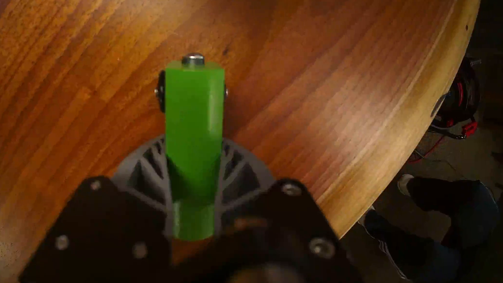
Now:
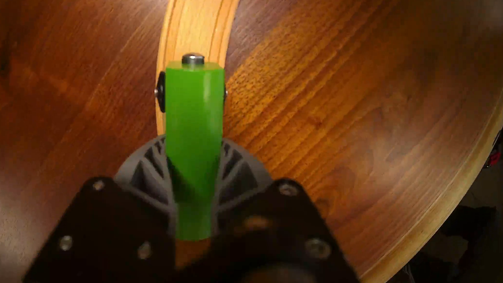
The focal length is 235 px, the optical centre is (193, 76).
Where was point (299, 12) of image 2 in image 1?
out of view
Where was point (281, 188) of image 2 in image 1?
on the gripper
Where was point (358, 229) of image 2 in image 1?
hidden
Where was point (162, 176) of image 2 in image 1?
on the gripper
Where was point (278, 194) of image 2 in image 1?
on the gripper
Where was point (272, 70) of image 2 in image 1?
[25, 32]
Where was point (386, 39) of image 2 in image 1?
out of view
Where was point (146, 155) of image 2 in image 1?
on the gripper
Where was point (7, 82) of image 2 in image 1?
out of view
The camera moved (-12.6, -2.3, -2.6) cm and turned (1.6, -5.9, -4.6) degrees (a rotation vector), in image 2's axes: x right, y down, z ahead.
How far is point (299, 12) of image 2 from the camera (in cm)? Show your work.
Match in image 1: out of view, so can't triangulate
Depth ~ 14.6 cm
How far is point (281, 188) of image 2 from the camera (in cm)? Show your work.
Match in image 1: it moves with the camera, so can't triangulate
Depth ~ 7.5 cm
